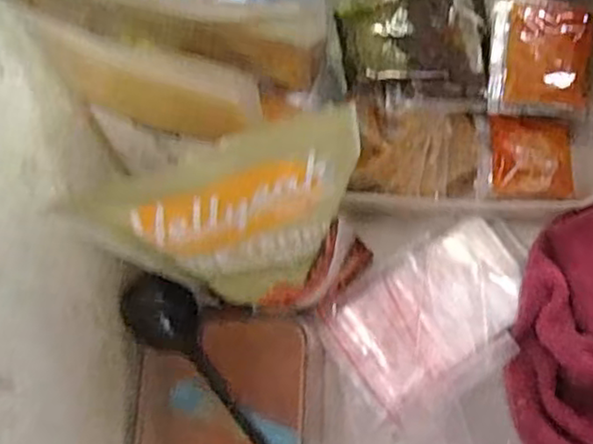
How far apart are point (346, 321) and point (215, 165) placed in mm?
186

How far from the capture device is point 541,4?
433mm

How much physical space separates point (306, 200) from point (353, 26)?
180 millimetres

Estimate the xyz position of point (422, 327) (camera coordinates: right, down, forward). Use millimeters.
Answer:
(85, 70, 439)

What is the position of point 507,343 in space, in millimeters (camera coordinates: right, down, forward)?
(137, 79, 420)

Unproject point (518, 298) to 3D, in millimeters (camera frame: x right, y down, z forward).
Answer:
(147, 51, 425)

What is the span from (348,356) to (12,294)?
0.203 m

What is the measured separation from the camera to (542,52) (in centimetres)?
43.1

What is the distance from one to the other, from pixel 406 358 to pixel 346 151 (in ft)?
0.581

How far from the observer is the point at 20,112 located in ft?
1.172

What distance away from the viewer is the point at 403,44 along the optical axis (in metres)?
0.453

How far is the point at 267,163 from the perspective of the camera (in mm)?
313

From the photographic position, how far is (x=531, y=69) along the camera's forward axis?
1.421 ft

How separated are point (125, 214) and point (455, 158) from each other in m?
0.231

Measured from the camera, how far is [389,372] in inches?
17.20

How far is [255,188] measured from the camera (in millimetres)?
322

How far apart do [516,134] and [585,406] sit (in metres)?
0.191

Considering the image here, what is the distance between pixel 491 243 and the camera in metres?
0.441
